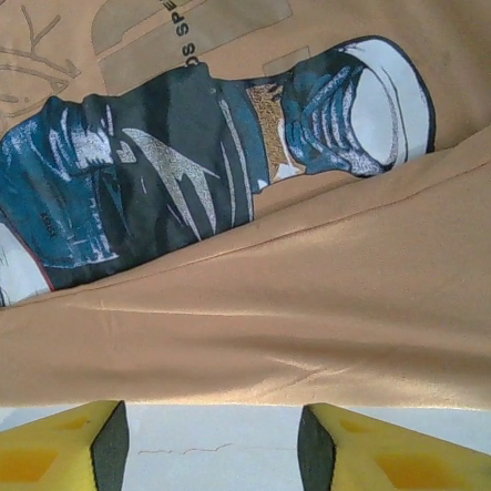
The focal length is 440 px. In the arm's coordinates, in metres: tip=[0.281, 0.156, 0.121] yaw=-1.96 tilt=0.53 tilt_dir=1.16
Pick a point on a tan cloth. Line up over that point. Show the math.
Tan cloth: at (405, 287)
Spot straight below the gripper: (347, 247)
Gap right in the picture: about 0.026 m
Gap up in the picture: about -0.012 m
Picture right, in the arm's axes = (cos(yaw), sin(yaw)) = (cos(-1.96), sin(-1.96)) = (-0.379, -0.925)
Picture up, in the arm's axes = (-sin(yaw), cos(yaw)) = (0.925, -0.379)
Move = gap right * picture right + gap up * picture up = 0.026 * (-0.379, -0.925) + (-0.012) * (0.925, -0.379) = (-0.021, -0.020) m
Target = tip + move = (0.281, 0.156) + (-0.021, -0.020) = (0.260, 0.136) m
Length of the move = sqrt((-0.021)^2 + (-0.020)^2) = 0.029 m
Lined up before moving (within 0.02 m)? 0.029 >= 0.02, so no
